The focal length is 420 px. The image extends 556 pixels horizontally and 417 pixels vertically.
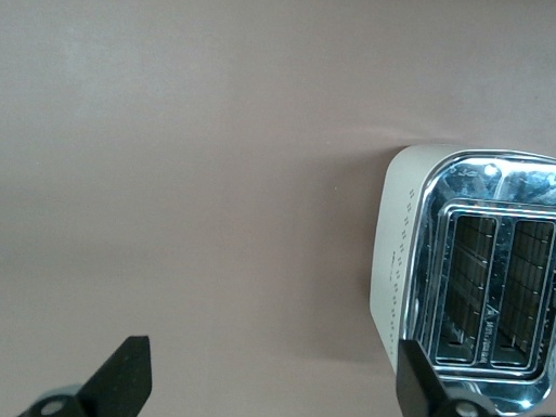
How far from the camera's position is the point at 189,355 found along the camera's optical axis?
0.586 metres

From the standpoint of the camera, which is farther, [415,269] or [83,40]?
[83,40]

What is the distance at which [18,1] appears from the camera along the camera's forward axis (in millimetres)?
511

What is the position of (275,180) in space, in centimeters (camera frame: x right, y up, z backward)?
(-0.2, 3.6, -53.6)

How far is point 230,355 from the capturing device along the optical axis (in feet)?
1.913

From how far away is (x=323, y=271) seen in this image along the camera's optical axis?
555 millimetres

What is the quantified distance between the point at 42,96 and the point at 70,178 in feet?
0.344

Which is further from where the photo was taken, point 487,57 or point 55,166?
point 55,166

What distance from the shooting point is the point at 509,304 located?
40.9 cm

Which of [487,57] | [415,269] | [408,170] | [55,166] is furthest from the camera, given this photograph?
[55,166]

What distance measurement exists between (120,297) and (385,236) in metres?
0.356

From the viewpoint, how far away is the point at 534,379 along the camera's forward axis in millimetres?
375

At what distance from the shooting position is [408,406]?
0.418 ft

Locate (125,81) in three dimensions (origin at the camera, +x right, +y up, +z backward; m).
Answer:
(-0.187, 0.156, -0.522)

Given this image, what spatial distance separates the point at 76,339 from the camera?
0.589 metres

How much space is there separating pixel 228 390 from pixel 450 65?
522 millimetres

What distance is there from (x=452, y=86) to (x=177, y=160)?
1.174 ft

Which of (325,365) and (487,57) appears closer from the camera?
(487,57)

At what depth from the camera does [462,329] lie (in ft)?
1.300

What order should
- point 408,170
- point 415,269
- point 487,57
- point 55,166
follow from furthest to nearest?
point 55,166 → point 487,57 → point 408,170 → point 415,269

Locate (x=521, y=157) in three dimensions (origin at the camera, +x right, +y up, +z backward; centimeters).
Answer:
(20.7, 4.3, -34.1)

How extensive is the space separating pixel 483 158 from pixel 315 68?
247mm

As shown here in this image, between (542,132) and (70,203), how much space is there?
61.0 centimetres
